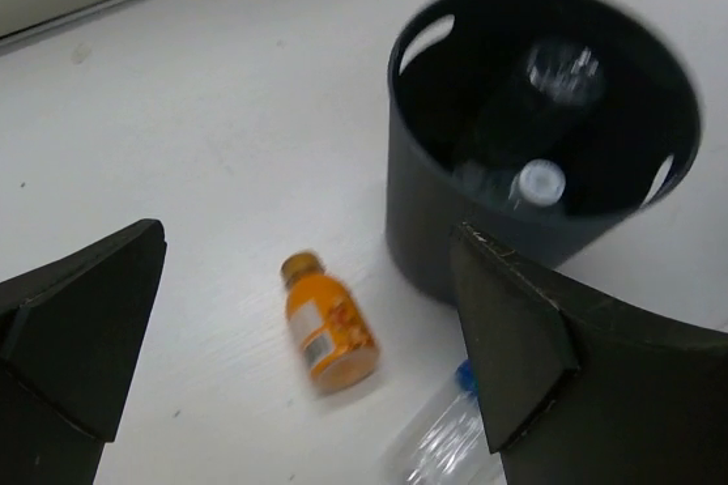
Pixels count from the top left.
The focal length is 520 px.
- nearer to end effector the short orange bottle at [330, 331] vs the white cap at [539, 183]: The white cap.
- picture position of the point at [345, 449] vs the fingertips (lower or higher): Lower.
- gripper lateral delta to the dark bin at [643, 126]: Right by 22.6 centimeters.
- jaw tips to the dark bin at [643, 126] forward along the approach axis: 16.9 centimeters.
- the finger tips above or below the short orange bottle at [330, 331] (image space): Above.
